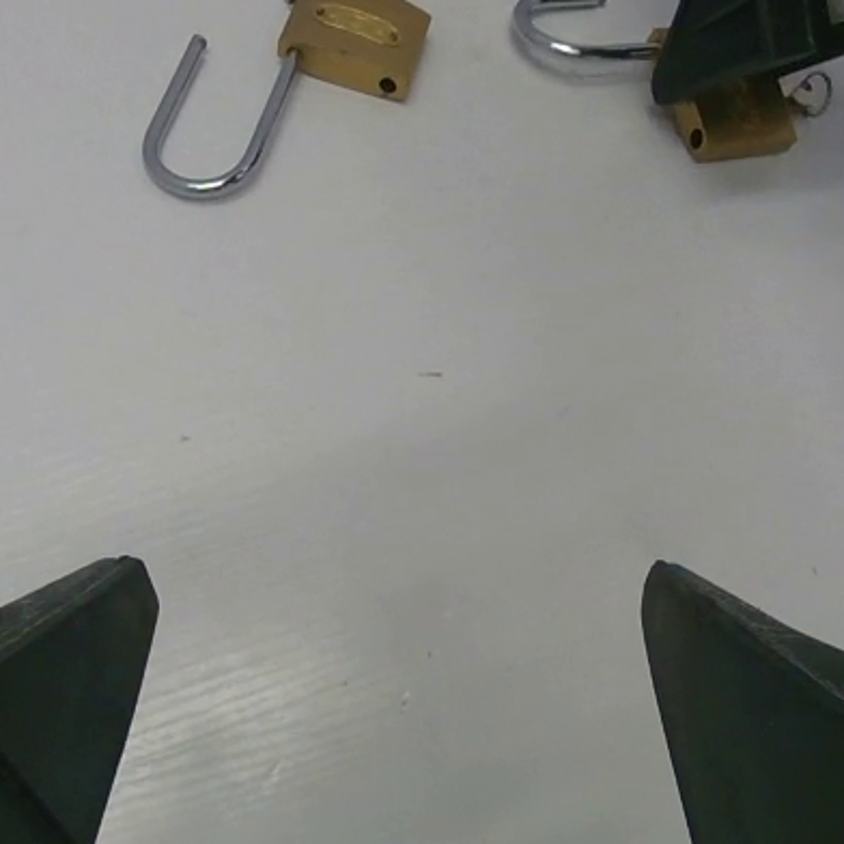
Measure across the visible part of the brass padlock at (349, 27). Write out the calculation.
True size ~ 5.6 cm
Opposite edges: (292, 8), (420, 51)
Apparent size = sqrt((420 - 292)**2 + (51 - 8)**2) = 135 px
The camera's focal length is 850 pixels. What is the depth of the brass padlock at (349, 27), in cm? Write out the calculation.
Depth = focal length * true size / apparent size = 850 * 5.6 / 135 = 35.3 cm
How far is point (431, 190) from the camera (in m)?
0.343
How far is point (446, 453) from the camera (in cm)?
29.7
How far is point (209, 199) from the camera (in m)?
0.323
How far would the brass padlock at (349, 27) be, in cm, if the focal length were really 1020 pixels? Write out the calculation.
Depth = focal length * true size / apparent size = 1020 * 5.6 / 135 = 42.3 cm
